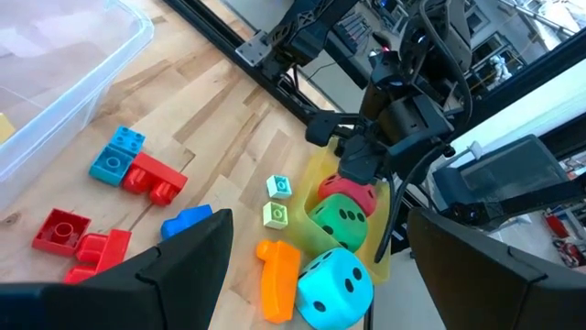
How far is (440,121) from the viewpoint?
0.31 m

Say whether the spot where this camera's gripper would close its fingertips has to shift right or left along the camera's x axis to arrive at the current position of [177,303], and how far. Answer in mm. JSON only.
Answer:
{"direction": "left", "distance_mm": 37}

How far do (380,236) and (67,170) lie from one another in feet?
1.58

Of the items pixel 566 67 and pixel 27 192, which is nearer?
pixel 27 192

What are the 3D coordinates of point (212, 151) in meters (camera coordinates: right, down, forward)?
(-0.129, -0.025, 0.461)

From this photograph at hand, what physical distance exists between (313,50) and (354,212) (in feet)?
1.08

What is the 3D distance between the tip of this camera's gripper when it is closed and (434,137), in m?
0.24

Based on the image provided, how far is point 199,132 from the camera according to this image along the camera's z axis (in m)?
0.46

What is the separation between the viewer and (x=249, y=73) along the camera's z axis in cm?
64.6

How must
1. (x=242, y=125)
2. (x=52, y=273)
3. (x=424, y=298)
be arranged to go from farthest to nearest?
1. (x=424, y=298)
2. (x=242, y=125)
3. (x=52, y=273)

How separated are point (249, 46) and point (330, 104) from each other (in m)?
0.27

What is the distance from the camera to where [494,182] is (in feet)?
8.66

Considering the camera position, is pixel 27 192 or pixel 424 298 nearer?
pixel 27 192

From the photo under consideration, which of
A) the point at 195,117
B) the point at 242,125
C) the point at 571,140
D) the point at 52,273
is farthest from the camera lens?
the point at 571,140

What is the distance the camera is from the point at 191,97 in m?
0.50

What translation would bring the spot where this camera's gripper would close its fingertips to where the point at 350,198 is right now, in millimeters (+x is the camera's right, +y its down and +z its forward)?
(80, 31, 380)

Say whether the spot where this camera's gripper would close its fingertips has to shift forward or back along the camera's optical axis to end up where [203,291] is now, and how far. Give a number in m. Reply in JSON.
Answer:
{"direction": "back", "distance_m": 0.028}

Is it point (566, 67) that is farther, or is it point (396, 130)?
point (566, 67)

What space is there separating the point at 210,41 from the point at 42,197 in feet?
1.48

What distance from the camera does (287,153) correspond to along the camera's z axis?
58.2 cm

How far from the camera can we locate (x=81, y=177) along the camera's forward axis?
318 mm

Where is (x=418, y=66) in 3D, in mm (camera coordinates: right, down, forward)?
(133, -109, 318)

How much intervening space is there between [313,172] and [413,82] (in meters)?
0.25

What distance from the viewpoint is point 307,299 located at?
0.39 meters

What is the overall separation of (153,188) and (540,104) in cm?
430.0

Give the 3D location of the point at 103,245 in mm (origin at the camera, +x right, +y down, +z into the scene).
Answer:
(-179, 72, 274)

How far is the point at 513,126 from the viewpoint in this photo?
3.51 m
